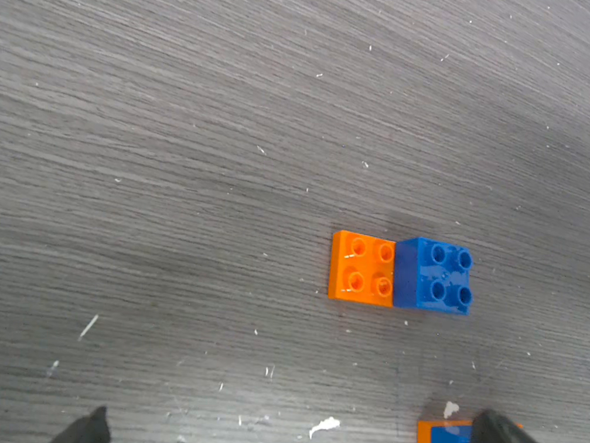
So how far away from us is the point at x=194, y=338 in this picture (centimetres)? Say it as you would aloud.
seventeen centimetres
depth of the point at x=279, y=298
In centimetres, please. Say it as you would aloud.
nineteen centimetres
For this image, determine the depth of the point at x=345, y=244. In centimetres, please. Say it as you would aloud.
twenty centimetres
Not the pixel distance, the real one: how far is the point at x=194, y=338 from the point at x=345, y=244 (centimetres)? Say it as you would aloud.
eight centimetres
How far does the camera sit from the point at x=381, y=294 (centimetres)? Say it as you would aloud.
twenty centimetres
Calculate the distance from the point at x=140, y=153 to the point at x=65, y=365. In centimetres, please. Say it as you would aloud.
nine centimetres
